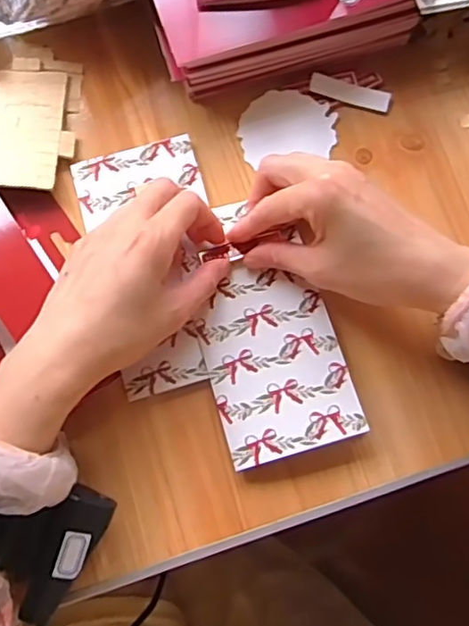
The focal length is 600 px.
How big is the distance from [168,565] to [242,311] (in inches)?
6.40

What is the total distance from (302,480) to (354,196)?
17.7 cm

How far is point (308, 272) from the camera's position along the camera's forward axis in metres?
0.362

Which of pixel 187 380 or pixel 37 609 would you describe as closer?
pixel 37 609

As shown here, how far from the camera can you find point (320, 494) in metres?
0.377

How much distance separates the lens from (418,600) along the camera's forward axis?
74.8cm

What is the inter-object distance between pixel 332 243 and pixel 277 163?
0.223 feet

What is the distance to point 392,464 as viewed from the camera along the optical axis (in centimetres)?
38.0

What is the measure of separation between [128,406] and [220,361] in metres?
0.065

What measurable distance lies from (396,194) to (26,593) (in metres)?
0.343

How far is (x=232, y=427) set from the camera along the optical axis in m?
0.375

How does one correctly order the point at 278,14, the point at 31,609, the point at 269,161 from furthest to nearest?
the point at 278,14, the point at 269,161, the point at 31,609

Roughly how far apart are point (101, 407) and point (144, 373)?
3.4cm

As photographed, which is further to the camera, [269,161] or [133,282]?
[269,161]

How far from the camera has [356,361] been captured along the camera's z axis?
0.397 m

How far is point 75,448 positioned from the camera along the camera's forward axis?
37.9 cm

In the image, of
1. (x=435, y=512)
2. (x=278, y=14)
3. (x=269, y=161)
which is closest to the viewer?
(x=269, y=161)

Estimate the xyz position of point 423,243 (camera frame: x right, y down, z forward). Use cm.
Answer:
(10.7, -4.0, 33.7)

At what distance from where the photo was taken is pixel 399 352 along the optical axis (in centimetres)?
39.6

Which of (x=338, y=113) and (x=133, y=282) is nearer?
(x=133, y=282)

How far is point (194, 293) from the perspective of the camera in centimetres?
36.9

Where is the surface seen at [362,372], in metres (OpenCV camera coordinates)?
(0.084, 0.039, 0.395)

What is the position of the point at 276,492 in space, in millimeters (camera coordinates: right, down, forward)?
(26, 111, 376)
